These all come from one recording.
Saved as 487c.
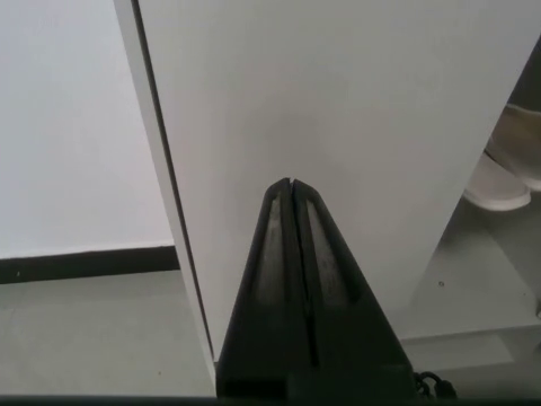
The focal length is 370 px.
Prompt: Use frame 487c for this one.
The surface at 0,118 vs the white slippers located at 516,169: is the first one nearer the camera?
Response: No

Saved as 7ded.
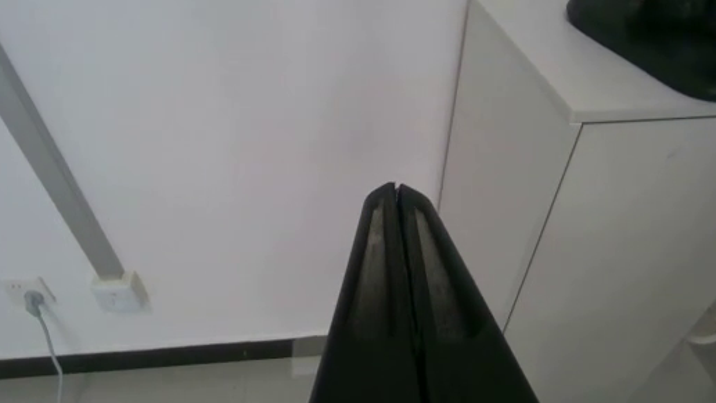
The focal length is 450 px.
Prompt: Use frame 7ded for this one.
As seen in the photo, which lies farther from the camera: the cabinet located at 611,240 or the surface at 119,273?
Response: The surface at 119,273

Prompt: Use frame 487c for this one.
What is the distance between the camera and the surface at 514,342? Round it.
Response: About 61 cm

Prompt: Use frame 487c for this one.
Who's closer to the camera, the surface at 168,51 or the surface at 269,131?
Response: The surface at 168,51

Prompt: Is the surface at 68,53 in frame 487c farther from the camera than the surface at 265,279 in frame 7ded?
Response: No

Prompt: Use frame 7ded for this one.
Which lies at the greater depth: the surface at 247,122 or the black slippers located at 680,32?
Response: The surface at 247,122

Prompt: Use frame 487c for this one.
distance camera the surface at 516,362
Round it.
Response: About 61 cm

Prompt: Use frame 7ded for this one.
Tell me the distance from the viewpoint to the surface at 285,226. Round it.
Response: About 74 cm

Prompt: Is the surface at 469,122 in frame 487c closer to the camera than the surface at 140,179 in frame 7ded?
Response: Yes

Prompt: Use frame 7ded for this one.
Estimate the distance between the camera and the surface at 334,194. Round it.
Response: About 70 cm

